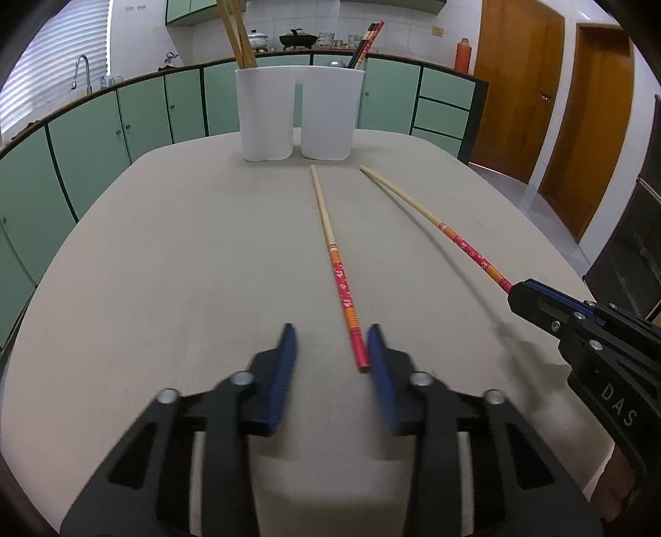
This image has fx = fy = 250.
(1) Distance from camera to point (x=493, y=200): does it exceed 5 in?
[A] No [B] Yes
Solution: B
(2) Point (x=256, y=275) is how far from the camera?
[A] 3.8 in [B] 6.2 in
Solution: B
(3) How far does the camera sit from point (x=353, y=345)?
[A] 10.2 in [B] 4.9 in
Solution: B
